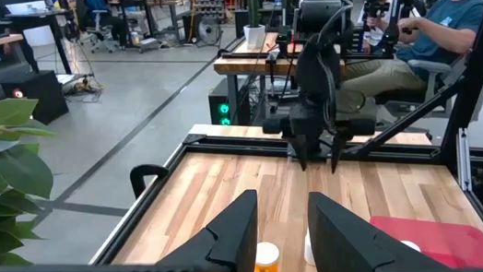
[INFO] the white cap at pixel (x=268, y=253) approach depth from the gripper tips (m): 0.308
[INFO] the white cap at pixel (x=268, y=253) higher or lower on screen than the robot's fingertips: lower
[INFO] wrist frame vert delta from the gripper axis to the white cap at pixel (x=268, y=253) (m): down by 0.261
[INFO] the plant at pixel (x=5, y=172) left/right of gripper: left
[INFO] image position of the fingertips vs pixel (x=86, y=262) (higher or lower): higher
